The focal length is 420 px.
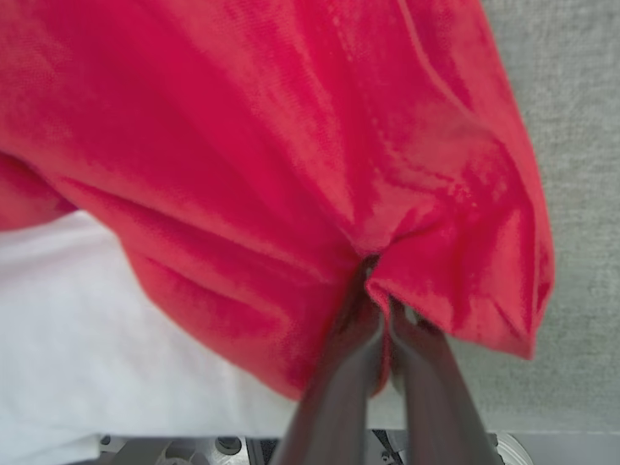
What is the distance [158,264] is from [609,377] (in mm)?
119

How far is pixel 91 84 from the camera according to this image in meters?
0.09

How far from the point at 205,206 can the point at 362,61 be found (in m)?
0.05

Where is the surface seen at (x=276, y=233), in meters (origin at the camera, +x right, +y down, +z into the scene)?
(-0.007, 0.000, 0.097)

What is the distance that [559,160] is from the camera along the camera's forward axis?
78 millimetres

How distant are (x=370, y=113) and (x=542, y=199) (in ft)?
0.14

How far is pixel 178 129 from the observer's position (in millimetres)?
94

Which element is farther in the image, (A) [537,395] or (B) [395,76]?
(A) [537,395]

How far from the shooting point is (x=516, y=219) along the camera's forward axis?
8.5cm

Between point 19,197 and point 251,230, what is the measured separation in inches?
2.29

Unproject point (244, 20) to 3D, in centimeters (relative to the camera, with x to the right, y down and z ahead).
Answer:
(-1.2, -3.9, 7.9)

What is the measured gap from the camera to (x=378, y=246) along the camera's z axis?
0.09 m

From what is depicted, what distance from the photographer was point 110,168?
97 mm

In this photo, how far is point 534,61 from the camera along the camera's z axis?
0.236 feet

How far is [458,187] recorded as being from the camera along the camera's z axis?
0.283 feet

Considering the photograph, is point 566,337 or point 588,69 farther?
point 566,337

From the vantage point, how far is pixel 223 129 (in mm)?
91

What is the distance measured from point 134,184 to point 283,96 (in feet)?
0.13

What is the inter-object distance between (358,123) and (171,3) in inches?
1.61

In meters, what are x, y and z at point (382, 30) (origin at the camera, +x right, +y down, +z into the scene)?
(0.013, -0.038, 0.075)
